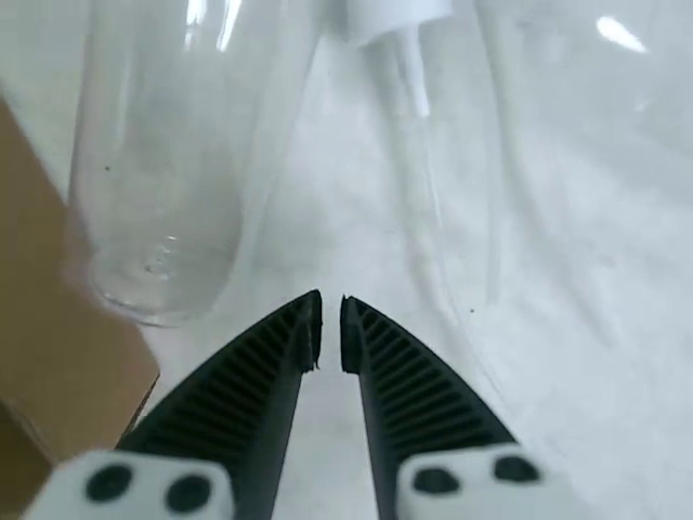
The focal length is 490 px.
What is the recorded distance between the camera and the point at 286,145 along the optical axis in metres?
0.135

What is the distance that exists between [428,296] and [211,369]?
0.071 m

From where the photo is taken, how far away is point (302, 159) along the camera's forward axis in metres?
0.135

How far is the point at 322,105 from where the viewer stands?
0.429 feet

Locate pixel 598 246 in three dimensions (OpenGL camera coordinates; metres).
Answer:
(0.070, 0.004, -0.142)

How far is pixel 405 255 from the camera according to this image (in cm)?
14.5

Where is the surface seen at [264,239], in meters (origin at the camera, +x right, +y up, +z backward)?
(-0.027, 0.006, -0.144)

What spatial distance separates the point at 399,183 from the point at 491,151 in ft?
0.087

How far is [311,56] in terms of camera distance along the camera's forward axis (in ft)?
0.416

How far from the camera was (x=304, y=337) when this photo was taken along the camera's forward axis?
0.120m

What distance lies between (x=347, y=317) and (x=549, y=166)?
0.069m

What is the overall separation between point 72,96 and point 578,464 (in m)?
0.195

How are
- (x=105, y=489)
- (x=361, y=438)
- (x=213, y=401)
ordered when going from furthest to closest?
(x=361, y=438)
(x=213, y=401)
(x=105, y=489)

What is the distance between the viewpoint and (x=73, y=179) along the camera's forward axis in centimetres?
13.8

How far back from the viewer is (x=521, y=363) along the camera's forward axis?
0.157m

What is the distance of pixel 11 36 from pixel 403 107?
0.339ft

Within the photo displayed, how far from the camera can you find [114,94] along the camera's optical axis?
0.130 meters

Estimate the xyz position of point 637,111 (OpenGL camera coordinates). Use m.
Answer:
(0.074, 0.039, -0.129)

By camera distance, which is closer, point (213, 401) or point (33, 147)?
point (213, 401)

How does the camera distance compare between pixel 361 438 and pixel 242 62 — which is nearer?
pixel 242 62

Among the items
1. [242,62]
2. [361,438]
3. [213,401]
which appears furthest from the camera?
[361,438]

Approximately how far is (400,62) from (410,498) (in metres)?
0.103
